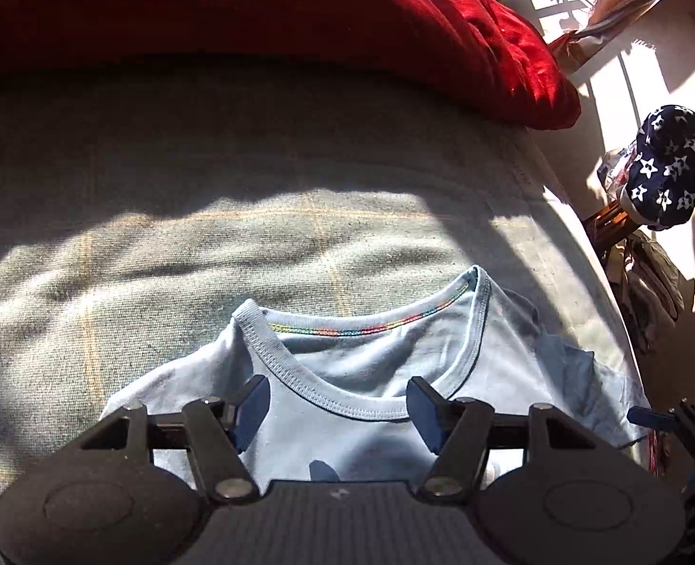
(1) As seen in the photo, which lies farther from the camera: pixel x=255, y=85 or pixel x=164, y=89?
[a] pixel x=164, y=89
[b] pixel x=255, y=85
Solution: b
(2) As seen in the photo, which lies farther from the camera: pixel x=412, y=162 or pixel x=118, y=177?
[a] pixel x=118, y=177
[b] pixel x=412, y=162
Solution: b
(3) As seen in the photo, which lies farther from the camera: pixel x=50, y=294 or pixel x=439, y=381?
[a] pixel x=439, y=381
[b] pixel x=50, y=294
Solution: a
